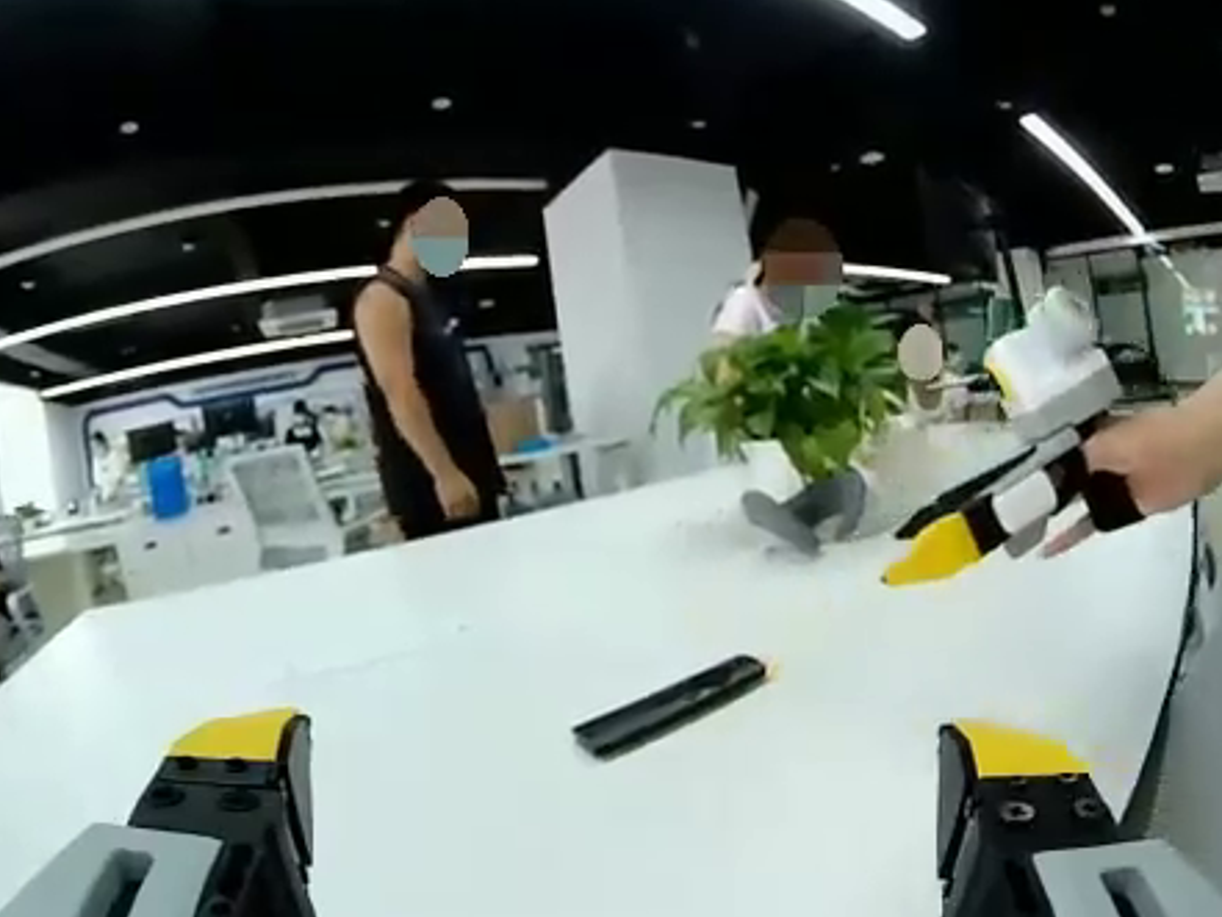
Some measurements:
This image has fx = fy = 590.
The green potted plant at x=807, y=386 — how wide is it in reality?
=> 28.6 cm
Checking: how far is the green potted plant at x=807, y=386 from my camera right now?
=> 74.9 cm
